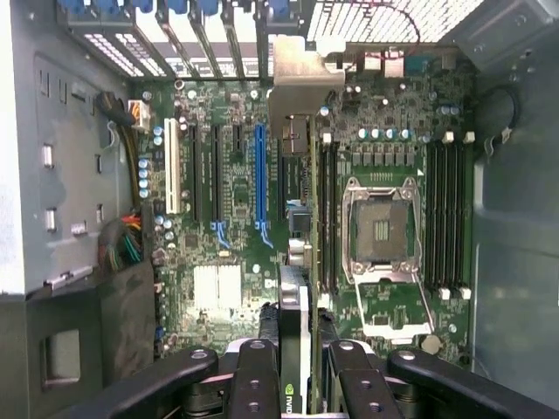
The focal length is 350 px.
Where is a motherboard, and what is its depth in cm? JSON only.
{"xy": [225, 188], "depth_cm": 32.7}
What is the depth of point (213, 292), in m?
0.328
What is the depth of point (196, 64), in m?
0.285
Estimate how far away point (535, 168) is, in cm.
25.7
